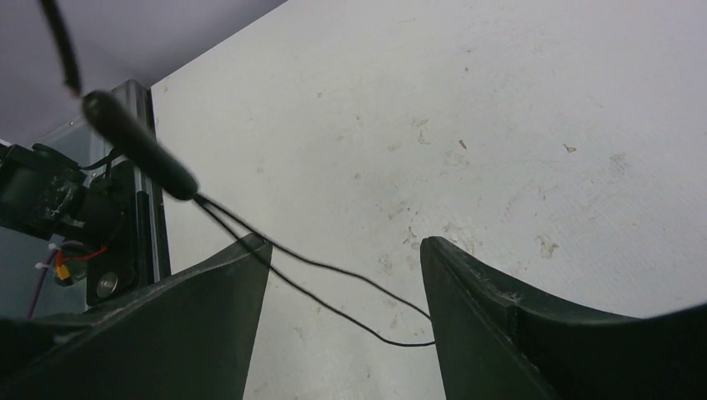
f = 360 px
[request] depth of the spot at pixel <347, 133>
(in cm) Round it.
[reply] 41
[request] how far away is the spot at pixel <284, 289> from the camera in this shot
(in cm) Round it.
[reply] 35
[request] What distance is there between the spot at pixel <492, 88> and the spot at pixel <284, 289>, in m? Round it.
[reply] 0.29
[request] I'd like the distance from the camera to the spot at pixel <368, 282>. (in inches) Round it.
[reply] 13
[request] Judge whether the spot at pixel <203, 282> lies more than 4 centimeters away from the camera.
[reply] Yes.
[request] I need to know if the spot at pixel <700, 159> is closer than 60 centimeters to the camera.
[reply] Yes.
